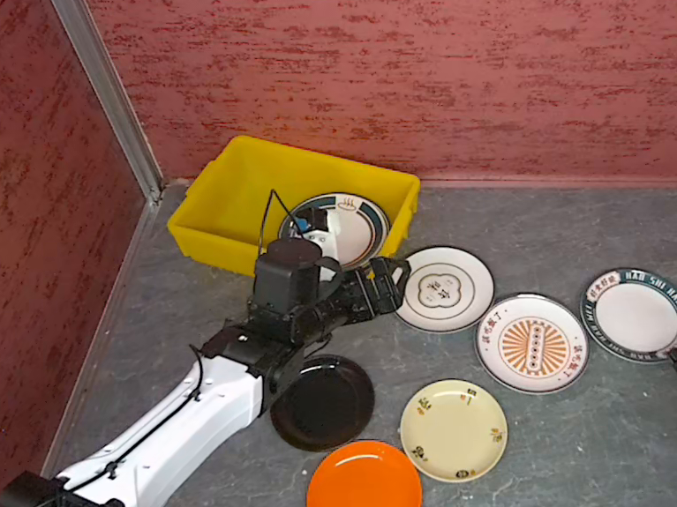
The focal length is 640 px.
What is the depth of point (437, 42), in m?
1.037
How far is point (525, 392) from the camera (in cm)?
96.1
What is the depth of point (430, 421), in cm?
91.9
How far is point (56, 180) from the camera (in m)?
0.966
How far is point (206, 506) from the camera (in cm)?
85.2
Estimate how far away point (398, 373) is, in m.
0.982
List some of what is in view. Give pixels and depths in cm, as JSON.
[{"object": "orange sunburst plate", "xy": [528, 342], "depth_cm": 101.9}, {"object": "black plate", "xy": [322, 393], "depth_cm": 93.3}, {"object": "cream yellow plate", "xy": [452, 429], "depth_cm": 91.6}]
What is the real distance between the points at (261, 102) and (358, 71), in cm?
19.2
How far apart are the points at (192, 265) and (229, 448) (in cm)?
35.6
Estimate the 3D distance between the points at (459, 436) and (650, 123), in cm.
67.1
